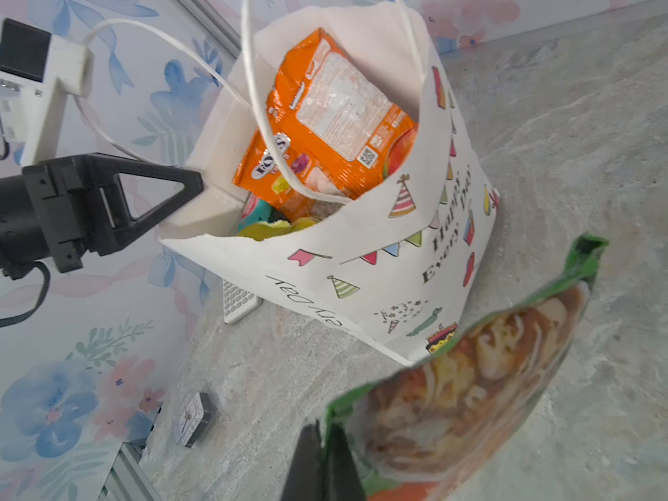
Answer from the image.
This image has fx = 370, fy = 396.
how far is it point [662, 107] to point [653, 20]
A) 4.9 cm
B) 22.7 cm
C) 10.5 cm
C
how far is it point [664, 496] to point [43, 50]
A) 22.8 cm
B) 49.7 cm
B
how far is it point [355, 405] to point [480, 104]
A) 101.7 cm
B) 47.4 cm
B
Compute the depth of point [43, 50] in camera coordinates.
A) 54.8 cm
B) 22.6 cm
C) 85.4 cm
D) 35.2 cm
B
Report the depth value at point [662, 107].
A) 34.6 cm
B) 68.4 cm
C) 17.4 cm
A
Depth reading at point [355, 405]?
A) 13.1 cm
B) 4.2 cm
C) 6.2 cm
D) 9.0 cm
D
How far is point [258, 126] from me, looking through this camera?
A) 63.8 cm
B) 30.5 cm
B
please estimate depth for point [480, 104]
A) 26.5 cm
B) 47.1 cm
B
